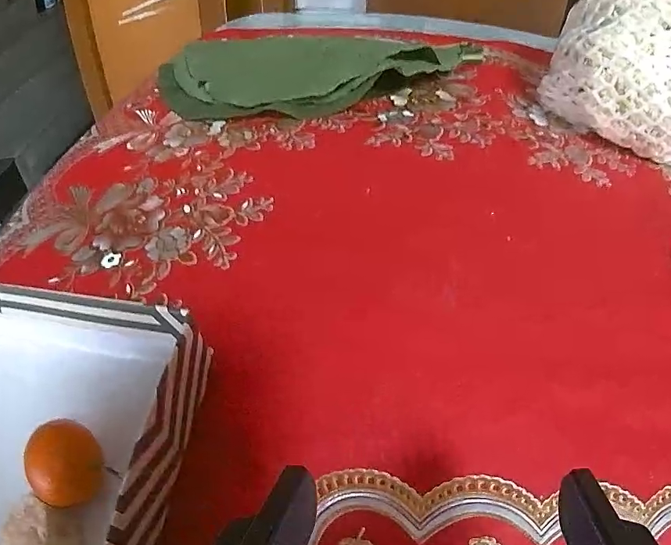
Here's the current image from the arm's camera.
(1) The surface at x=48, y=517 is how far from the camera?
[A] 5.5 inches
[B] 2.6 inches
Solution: [A] 5.5 inches
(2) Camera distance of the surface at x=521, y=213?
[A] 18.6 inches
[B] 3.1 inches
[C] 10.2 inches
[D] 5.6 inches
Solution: [C] 10.2 inches
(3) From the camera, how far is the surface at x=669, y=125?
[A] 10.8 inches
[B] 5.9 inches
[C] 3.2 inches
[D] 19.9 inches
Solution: [A] 10.8 inches
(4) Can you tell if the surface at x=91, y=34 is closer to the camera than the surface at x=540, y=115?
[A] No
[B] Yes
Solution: [A] No
